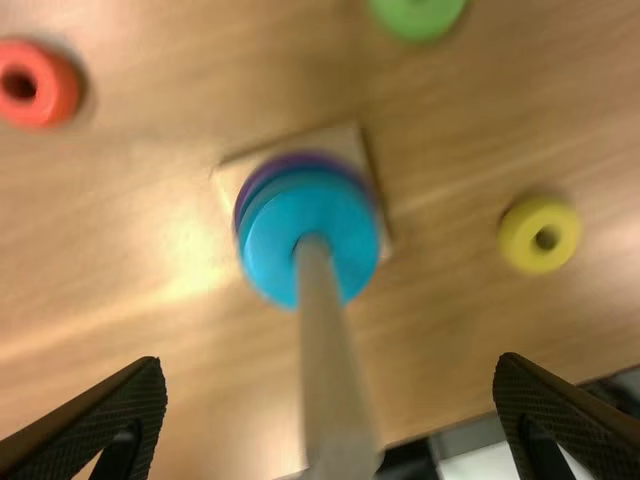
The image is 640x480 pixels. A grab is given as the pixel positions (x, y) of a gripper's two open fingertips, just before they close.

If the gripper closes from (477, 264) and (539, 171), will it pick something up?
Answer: No

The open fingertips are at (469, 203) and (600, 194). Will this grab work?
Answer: No

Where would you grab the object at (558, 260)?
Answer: [[501, 275], [561, 183]]

